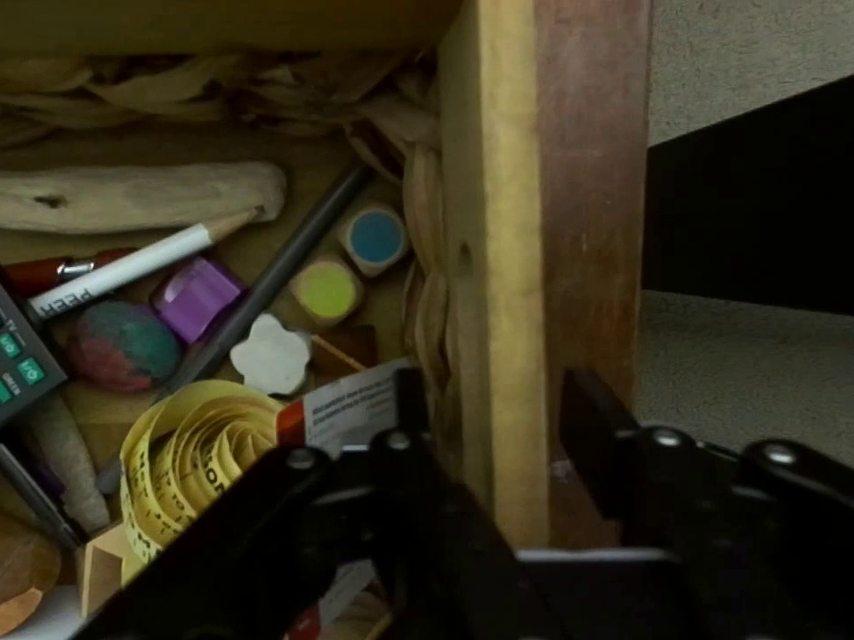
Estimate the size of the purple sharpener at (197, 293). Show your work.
True span ≈ 2.7 cm
Opposite edges: (168, 326), (222, 266)
Span in pixels = √((222 − 168)² + (326 − 266)²) = 81 px
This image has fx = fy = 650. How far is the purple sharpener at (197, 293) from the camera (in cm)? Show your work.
Depth = focal length × true span / span in pixels = 650 × 2.7 / 81 = 21.7 cm
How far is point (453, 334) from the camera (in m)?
0.17
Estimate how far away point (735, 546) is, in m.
0.09
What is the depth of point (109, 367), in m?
0.22
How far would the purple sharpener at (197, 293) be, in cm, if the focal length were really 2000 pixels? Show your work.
Depth = focal length × true span / span in pixels = 2000 × 2.7 / 81 = 66.7 cm
